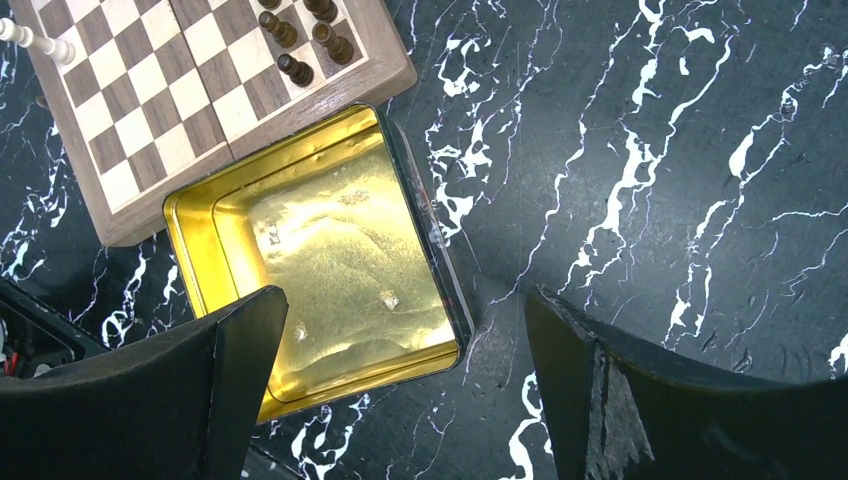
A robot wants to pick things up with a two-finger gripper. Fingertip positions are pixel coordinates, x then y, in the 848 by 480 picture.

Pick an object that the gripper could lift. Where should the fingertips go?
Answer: [[314, 55], [358, 30]]

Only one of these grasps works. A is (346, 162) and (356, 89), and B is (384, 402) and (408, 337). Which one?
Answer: A

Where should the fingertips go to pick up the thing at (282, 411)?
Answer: [[409, 231], [447, 216]]

